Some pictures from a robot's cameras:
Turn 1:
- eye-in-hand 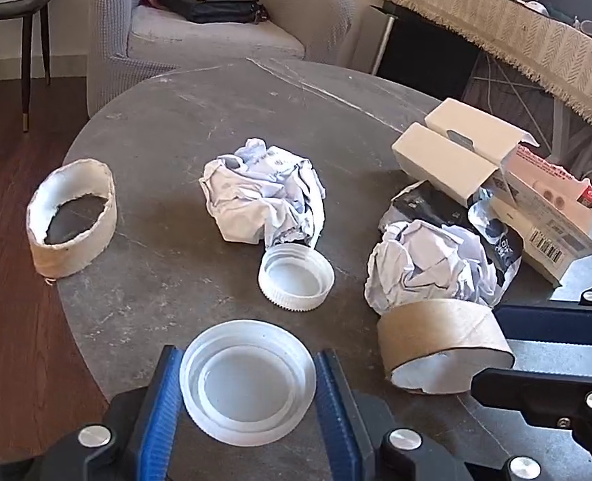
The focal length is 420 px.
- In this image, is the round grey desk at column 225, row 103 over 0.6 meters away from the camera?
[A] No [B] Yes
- A
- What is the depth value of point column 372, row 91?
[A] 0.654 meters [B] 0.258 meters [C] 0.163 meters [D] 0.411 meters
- D
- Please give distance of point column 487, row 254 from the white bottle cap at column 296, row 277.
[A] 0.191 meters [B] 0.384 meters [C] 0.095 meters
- C
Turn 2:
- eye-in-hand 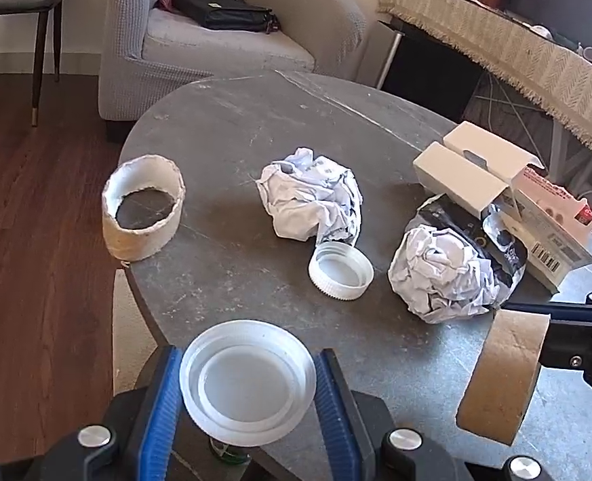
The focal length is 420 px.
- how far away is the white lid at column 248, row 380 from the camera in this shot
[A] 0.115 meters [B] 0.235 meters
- A
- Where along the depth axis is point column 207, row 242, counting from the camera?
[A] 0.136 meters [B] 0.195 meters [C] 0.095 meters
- B
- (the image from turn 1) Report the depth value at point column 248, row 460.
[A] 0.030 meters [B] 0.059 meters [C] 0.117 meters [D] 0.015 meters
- C
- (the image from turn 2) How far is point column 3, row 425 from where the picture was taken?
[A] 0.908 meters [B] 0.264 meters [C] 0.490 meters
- C
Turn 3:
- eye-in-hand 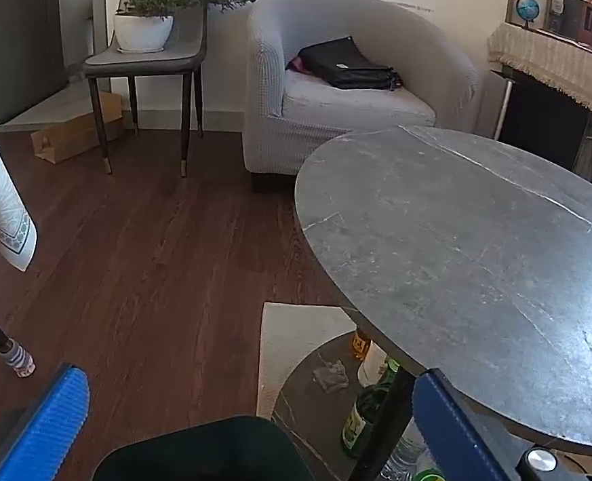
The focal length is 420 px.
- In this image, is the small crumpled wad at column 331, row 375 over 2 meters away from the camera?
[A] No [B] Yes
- A
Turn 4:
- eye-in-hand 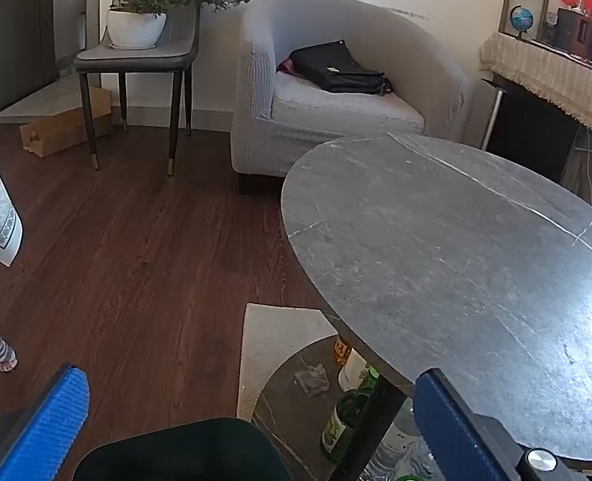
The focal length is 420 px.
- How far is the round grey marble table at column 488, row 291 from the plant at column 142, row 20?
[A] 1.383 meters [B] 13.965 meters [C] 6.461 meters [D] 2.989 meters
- A
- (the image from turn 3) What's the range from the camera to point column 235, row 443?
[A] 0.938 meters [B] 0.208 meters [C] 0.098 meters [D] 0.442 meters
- D
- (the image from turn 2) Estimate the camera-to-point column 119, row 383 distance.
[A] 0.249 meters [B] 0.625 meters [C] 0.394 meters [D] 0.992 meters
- B
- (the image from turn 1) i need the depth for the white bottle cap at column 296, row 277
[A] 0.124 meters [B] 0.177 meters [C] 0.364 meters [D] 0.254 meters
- B
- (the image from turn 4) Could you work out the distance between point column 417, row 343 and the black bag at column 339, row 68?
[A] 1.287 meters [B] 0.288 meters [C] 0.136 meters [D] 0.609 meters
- A
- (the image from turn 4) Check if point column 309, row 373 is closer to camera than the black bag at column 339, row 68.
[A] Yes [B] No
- A
